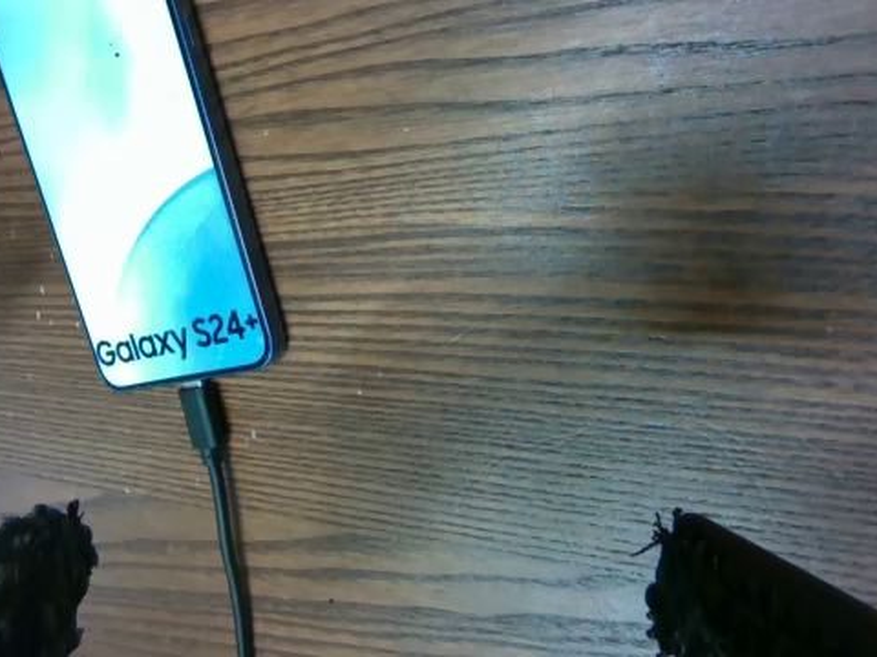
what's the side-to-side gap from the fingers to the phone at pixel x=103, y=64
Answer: Estimate: 7.9 cm left.
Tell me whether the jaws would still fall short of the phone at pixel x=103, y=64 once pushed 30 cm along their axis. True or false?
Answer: False.
